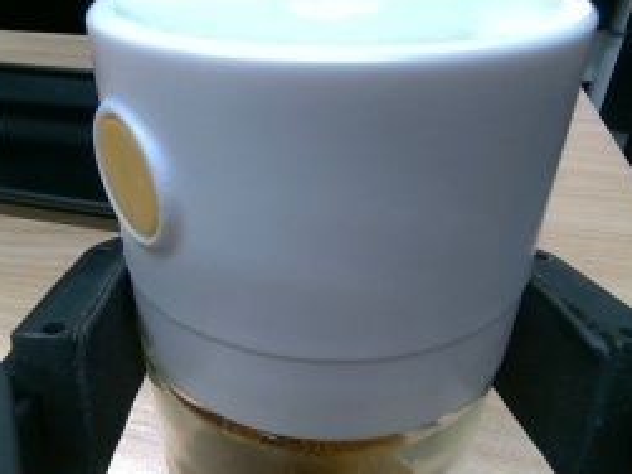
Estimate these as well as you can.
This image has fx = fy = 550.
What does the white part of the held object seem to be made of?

It seems to be made of smooth plastic.

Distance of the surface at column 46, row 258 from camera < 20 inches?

Yes.

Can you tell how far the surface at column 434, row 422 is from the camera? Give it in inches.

2.9 inches.

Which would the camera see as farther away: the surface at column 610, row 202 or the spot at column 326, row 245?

The surface at column 610, row 202.

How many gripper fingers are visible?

Two.

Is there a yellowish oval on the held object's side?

Yes, there is a yellowish oval on its left side.

